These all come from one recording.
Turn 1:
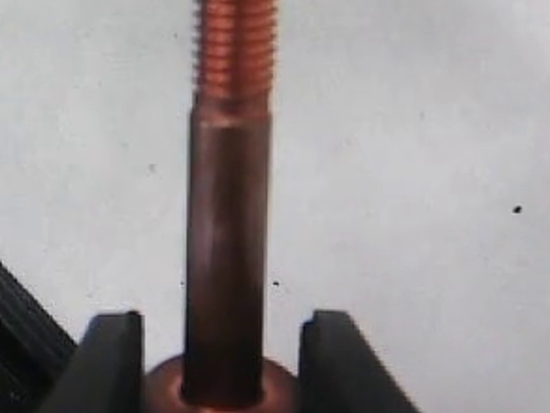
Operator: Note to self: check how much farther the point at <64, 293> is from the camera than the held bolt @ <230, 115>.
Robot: 7.3 in
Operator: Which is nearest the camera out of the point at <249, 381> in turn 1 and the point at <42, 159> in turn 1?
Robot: the point at <249, 381> in turn 1
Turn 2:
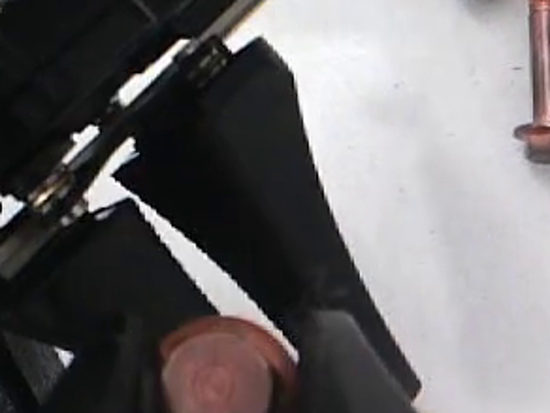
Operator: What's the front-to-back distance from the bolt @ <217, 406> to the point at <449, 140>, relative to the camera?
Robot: 7.3 in
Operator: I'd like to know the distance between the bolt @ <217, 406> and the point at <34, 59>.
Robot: 2.1 in
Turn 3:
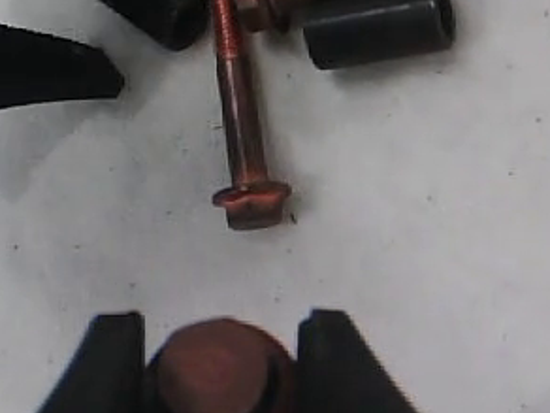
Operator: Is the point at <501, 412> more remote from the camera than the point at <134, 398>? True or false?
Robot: true
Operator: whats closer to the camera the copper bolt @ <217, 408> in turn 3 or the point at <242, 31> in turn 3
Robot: the copper bolt @ <217, 408> in turn 3
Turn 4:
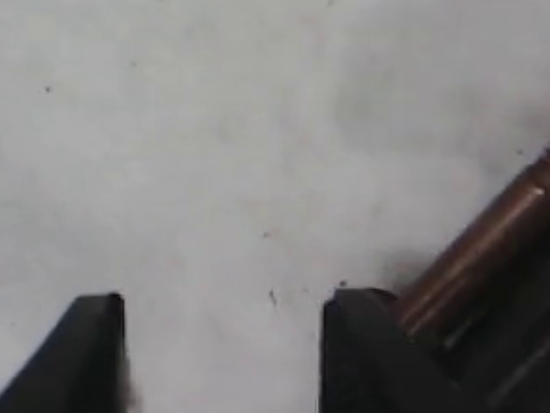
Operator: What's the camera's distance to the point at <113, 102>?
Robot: 7.0 in
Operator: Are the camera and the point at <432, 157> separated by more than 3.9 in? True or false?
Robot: true
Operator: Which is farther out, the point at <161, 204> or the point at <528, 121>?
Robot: the point at <161, 204>
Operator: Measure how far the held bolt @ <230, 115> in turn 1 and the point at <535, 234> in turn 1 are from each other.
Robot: 6.6 in
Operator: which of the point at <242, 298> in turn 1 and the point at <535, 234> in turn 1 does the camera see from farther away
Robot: the point at <535, 234> in turn 1
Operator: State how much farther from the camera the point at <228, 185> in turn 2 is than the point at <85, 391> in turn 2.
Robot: 2.0 in
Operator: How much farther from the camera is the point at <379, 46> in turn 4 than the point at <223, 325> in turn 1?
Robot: 1.7 in
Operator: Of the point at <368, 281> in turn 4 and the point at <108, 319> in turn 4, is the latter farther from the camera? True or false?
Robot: false
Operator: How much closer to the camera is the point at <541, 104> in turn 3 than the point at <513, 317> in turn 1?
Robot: 1.7 in
